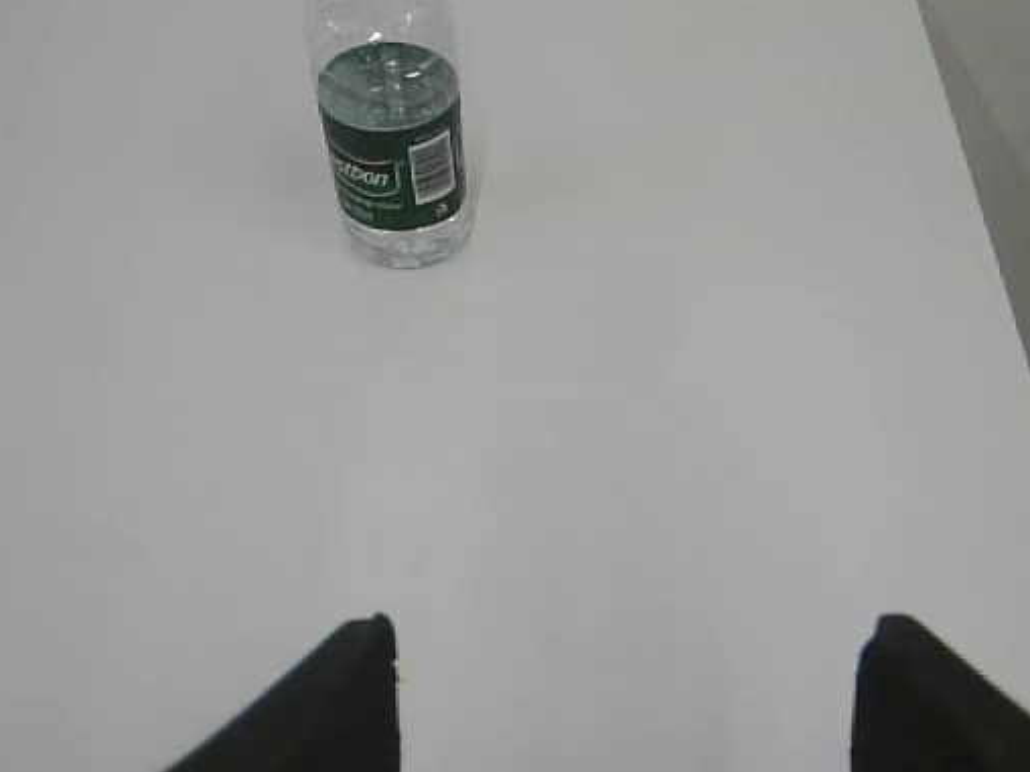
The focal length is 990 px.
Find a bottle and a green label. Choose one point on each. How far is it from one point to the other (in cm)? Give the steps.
Bottle: at (380, 49), depth ≈ 38.8 cm
Green label: at (398, 177), depth ≈ 42.2 cm
Gap in the image plane ≈ 4.0 cm
Depth gap = 42.2 - 38.8 = 3.4 cm
Total distance = √(gap in the image plane² + depth gap²) = √(4.0² + 3.4²) = 5.2 cm
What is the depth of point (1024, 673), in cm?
36.3
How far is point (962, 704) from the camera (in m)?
0.09
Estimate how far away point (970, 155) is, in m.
0.82
